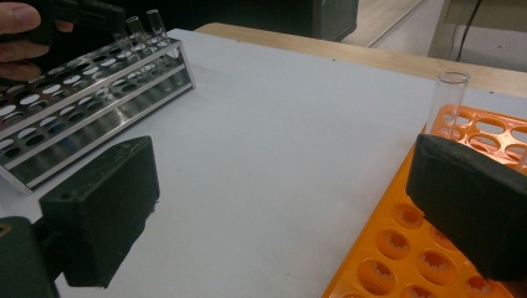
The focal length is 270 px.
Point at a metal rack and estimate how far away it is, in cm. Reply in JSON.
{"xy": [66, 132], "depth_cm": 29.5}
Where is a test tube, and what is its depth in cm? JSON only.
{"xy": [453, 78], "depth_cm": 14.7}
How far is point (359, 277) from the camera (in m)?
0.14
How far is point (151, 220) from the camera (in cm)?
24.4
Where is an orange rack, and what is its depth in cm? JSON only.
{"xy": [405, 263], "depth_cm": 14.4}
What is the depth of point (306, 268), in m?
0.20
